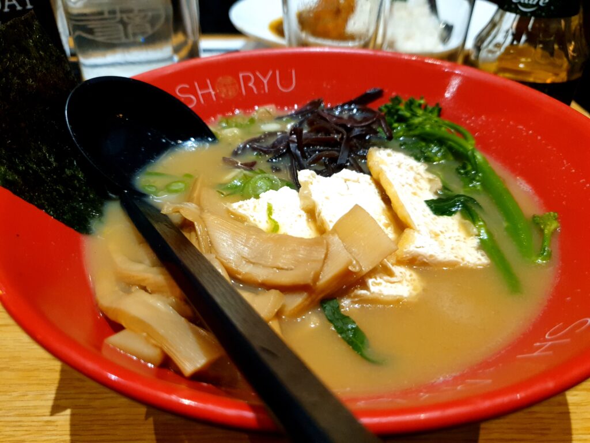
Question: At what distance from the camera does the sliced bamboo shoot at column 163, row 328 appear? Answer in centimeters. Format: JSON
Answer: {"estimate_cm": 18.4}

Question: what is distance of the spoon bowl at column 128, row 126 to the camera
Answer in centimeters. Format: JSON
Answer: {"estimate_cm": 28.3}

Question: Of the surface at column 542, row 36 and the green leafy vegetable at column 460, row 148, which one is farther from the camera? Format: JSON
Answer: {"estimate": "surface at column 542, row 36"}

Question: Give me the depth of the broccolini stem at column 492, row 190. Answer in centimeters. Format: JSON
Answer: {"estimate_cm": 26.1}

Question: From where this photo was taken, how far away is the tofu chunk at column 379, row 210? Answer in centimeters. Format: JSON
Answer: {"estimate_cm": 24.8}

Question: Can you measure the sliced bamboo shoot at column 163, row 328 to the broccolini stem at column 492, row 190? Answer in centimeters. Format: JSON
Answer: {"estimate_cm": 15.0}

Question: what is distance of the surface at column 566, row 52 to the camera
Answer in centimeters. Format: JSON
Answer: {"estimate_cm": 32.1}

